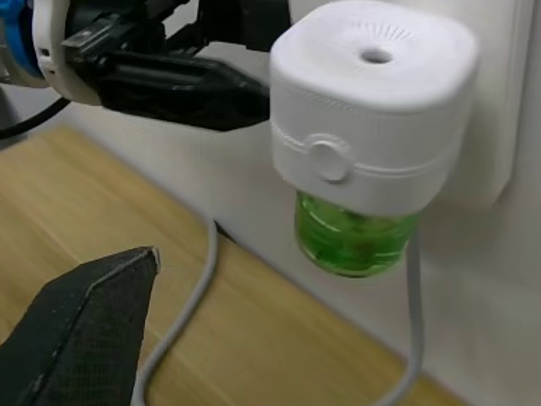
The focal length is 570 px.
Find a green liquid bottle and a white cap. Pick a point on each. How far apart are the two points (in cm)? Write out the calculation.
Green liquid bottle: pixel (350, 245), depth ~ 18.5 cm
White cap: pixel (372, 90), depth ~ 14.4 cm
Difference across the image ~ 4.3 cm
Depth difference = 18.5 - 14.4 = 4.1 cm
Straight-line distance = sqrt(difference across the image**2 + depth difference**2) = sqrt(4.3**2 + 4.1**2) = 5.9 cm
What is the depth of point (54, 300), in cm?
7.5
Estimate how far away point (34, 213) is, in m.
0.513
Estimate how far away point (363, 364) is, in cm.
38.1
